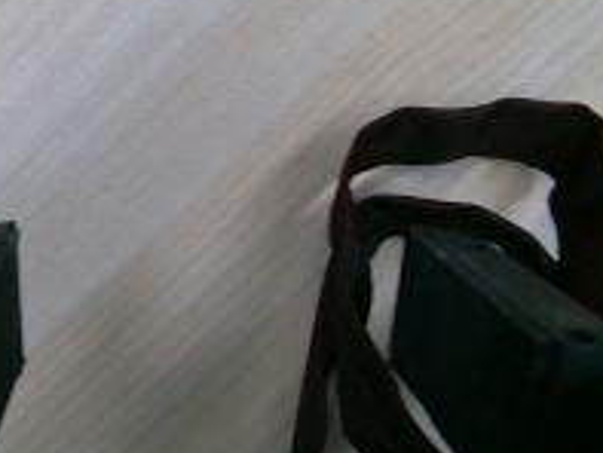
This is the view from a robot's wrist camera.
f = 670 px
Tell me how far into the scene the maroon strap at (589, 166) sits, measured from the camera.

In camera coordinates, the maroon strap at (589, 166) has a depth of 12.9 cm.

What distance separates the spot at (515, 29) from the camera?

Looking through the camera, the spot at (515, 29) is about 13.7 cm away.

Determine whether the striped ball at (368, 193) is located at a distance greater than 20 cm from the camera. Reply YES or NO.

I don't see the striped ball anywhere in the frame.

